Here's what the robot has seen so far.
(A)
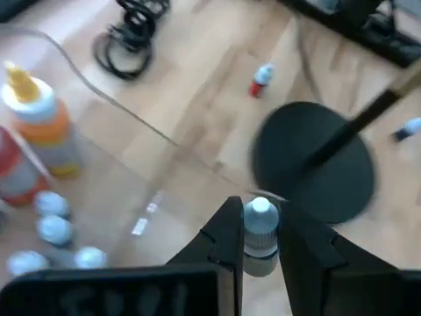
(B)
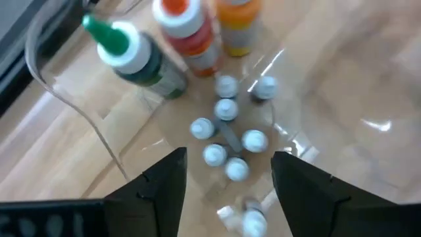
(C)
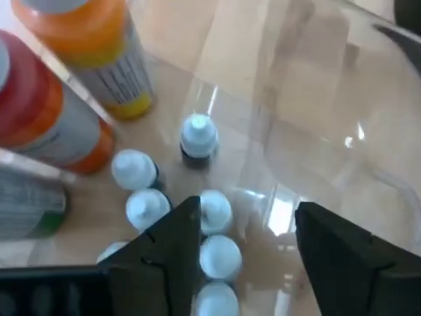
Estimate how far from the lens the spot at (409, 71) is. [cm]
17.8 centimetres
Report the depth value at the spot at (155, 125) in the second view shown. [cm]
22.1 centimetres
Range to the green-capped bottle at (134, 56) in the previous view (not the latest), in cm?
12.1 centimetres
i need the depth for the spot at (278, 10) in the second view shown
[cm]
21.1 centimetres
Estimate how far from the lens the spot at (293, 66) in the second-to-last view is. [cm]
20.6 centimetres
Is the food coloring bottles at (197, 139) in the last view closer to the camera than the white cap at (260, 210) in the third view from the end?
No
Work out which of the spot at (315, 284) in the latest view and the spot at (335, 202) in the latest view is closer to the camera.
The spot at (315, 284) in the latest view
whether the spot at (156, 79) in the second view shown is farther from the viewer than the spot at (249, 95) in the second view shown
No
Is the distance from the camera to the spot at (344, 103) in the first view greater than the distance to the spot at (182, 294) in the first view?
Yes
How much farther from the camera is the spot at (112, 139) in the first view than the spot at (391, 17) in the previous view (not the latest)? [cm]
10.2 centimetres
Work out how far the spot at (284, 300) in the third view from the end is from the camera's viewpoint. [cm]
26.1 centimetres
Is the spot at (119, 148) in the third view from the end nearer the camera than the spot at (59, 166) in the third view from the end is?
No
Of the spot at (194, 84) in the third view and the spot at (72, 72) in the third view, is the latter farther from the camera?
No
